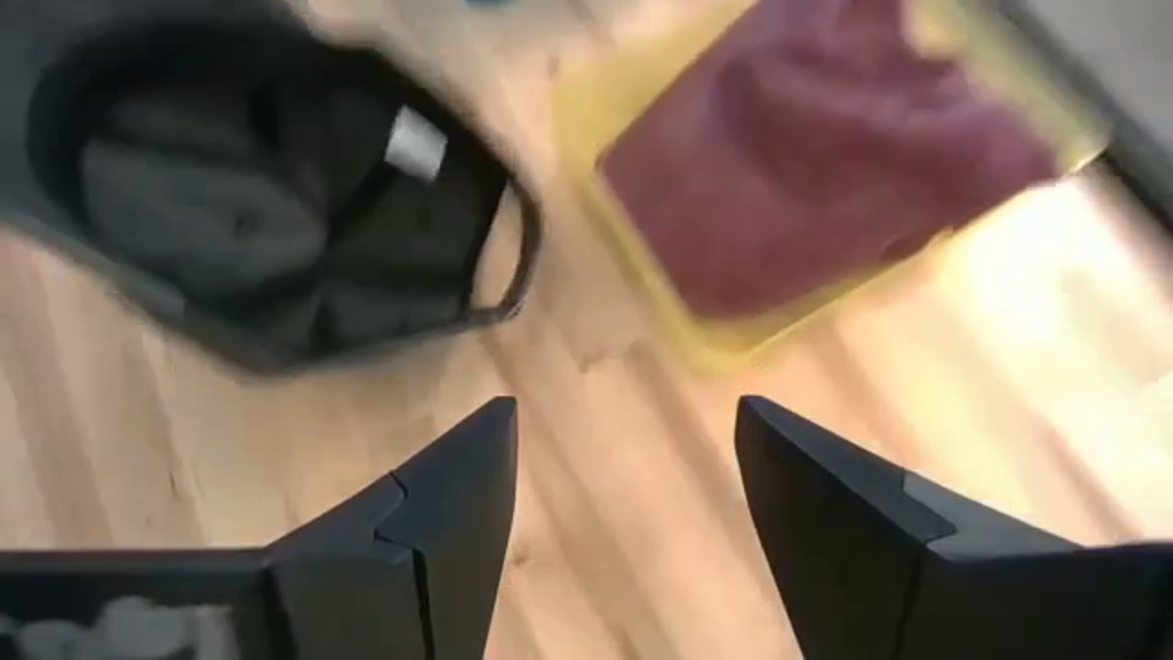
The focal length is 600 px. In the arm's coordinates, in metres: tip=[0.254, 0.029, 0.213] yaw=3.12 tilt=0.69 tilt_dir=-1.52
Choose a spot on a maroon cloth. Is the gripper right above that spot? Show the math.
Maroon cloth: at (820, 147)
Spot straight below the gripper: (629, 499)
Offset right in the image ≈ 0.097 m
Offset up in the image ≈ 0.166 m
Image right, in the arm's axes = (cos(yaw), sin(yaw)) = (cos(3.12), sin(3.12)) = (-1.000, 0.022)
Image up, in the arm's axes = (-sin(yaw), cos(yaw)) = (-0.022, -1.000)
Move = offset right × image right + offset up × image up = 0.097 × (-1.000, 0.022) + 0.166 × (-0.022, -1.000) = (-0.101, -0.164) m
Goal = tip + move = (0.254, 0.029) + (-0.101, -0.164) = (0.153, -0.135) m
Length of the move = √((-0.101)² + (-0.164)²) = 0.193 m
Lined up (within 0.02 m)? 0.193 ≥ 0.02, so no
